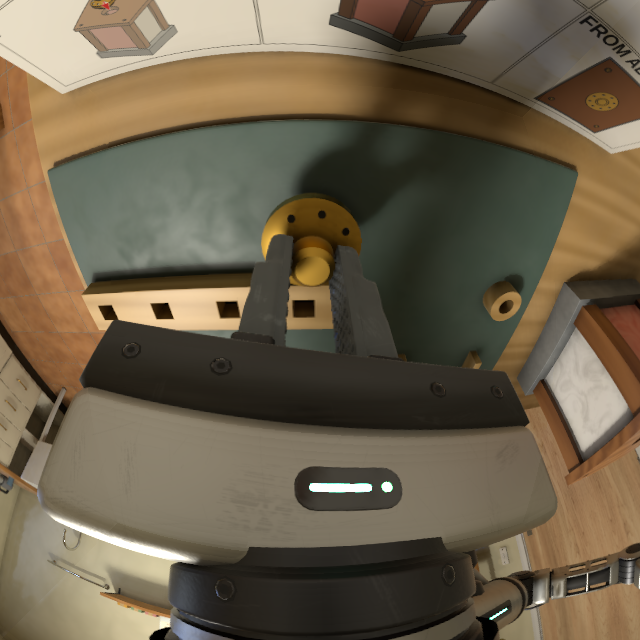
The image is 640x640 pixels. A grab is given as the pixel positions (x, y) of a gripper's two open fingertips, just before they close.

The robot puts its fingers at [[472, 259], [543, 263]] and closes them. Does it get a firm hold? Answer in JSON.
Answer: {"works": false, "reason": "misses"}

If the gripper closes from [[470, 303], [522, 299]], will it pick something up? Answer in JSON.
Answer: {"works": true}

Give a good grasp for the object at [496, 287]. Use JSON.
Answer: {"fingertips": [[476, 315], [522, 278]]}

